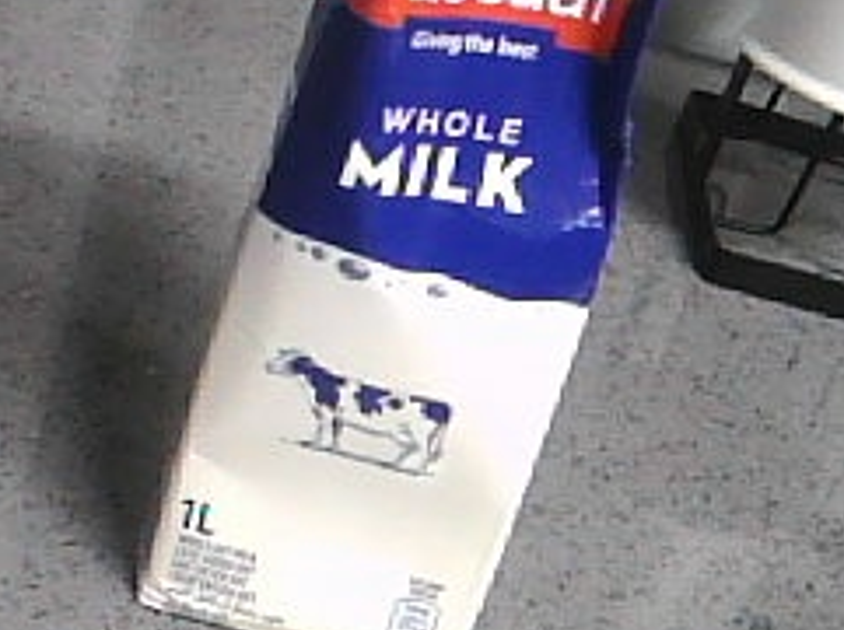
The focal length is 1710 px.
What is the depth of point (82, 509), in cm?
39.9
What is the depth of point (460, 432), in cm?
34.1
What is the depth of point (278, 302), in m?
0.325
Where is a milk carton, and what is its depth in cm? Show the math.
Location: (429, 232)
Edges: (284, 119), (609, 216)
Size in the image = sqrt((609 - 284)^2 + (216 - 119)^2) = 339 px
Actual size: about 6.2 cm
Depth = focal length * actual size / size in the image = 1710 * 6.2 / 339 = 31.3 cm
